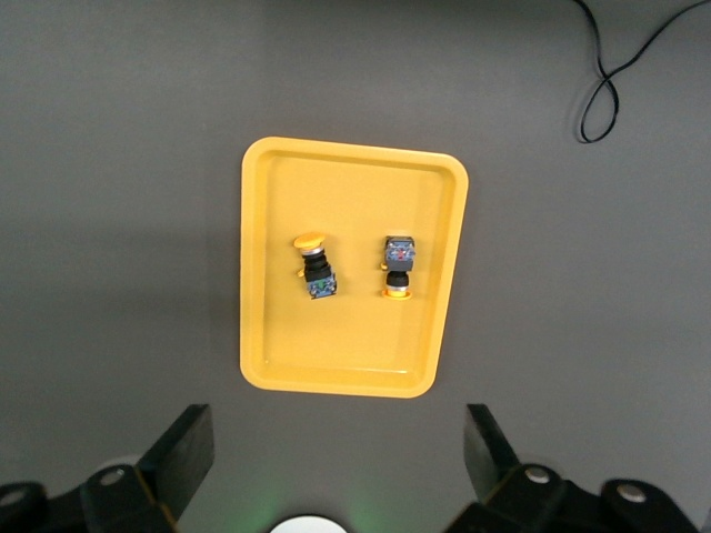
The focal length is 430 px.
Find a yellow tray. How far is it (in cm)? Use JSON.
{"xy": [353, 341], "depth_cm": 59.9}
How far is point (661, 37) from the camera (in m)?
0.491
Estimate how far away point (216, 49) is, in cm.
48.1
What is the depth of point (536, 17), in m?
0.480
